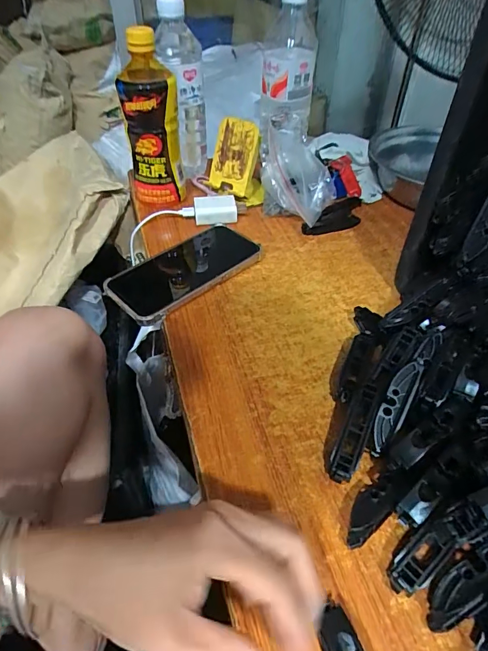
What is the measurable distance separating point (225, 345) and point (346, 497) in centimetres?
16.6

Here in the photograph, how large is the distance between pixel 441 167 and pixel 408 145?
308 millimetres

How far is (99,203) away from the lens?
2.141 ft

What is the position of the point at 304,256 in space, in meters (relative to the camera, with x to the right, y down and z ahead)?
(0.071, -0.080, 0.476)

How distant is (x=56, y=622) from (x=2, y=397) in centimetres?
23.3

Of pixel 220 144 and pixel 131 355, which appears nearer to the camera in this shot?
pixel 220 144

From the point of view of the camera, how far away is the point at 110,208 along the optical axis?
66.9 centimetres

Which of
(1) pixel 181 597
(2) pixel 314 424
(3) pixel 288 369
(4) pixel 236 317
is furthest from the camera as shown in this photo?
(4) pixel 236 317

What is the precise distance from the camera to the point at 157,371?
2.543 ft

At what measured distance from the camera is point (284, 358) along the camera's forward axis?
0.370m

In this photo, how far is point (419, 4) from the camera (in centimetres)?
111.8

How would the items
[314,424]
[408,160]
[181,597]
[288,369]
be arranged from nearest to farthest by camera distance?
[181,597], [314,424], [288,369], [408,160]

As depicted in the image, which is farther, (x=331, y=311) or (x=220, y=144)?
(x=220, y=144)

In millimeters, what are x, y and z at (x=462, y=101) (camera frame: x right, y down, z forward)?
(156, -160, 291)

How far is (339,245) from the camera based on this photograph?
0.491m

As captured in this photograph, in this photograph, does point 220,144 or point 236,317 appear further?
point 220,144

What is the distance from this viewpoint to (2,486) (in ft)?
0.993

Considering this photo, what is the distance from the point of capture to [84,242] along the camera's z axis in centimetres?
64.1

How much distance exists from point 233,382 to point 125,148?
0.709 meters

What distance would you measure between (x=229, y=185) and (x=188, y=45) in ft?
0.552

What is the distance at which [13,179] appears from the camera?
0.730 meters

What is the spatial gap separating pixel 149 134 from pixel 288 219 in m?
0.198

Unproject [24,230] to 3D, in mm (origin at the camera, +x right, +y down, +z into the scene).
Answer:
(-397, -171, 732)
